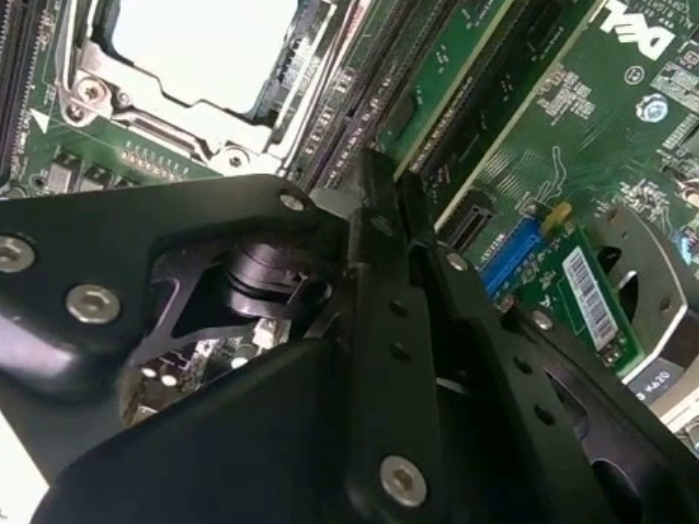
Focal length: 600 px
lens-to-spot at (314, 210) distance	5 inches
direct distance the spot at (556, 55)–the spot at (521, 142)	2 inches
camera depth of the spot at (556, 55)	5 inches
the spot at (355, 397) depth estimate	3 inches
